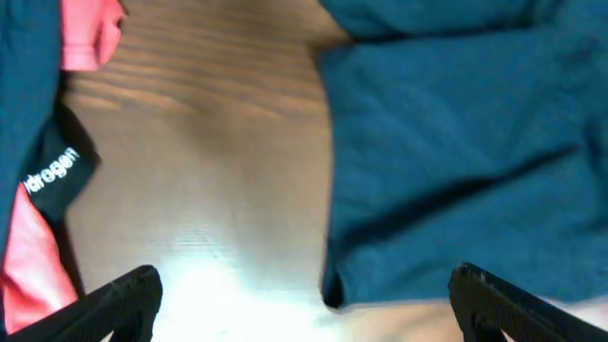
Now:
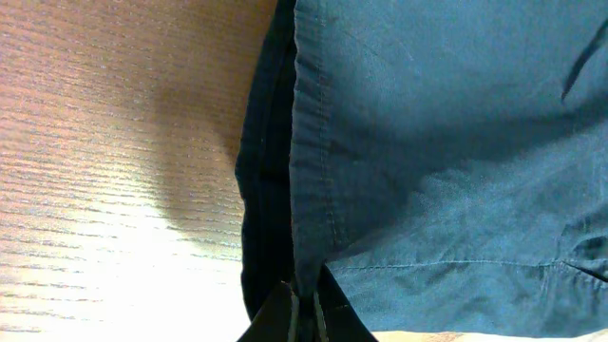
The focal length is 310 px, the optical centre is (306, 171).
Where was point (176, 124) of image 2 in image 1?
[213, 198]
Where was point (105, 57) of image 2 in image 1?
[171, 166]
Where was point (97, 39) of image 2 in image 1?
[165, 157]
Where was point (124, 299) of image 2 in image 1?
[194, 306]
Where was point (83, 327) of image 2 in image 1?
[172, 324]
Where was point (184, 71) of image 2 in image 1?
[214, 166]
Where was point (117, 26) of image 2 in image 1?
[175, 147]
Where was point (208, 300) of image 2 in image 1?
[243, 303]
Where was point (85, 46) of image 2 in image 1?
[160, 162]
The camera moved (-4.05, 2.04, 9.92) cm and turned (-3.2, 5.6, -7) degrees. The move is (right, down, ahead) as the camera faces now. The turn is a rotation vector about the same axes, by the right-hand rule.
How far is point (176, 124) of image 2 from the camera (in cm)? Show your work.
In image 1: (213, 198)
Lens distortion: small
Without the rotation = (213, 198) rotated by (3.2, -5.6, 7) degrees = (178, 168)
Shift in y = 168 - 124 = 44 px
Pixels from centre = 168 - 171 = -3 px
Depth = (focal length * move down - pixels from centre * move ahead) / shift = (310 * 2.04 - (-3) * 9.92) / 44 = (632.4 - (-29.76)) / 44 = 662.16 / 44 = 15.0 cm
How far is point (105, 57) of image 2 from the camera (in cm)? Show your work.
In image 1: (171, 166)
Lens distortion: small
Without the rotation = (171, 166) rotated by (3.2, -5.6, 7) degrees = (135, 129)
Shift in y = 129 - 57 = 72 px
Pixels from centre = 129 - 171 = -42 px
Depth = (focal length * move down - pixels from centre * move ahead) / shift = (310 * 2.04 - (-42) * 9.92) / 72 = (632.4 - (-416.64)) / 72 = 1049.04 / 72 = 14.6 cm
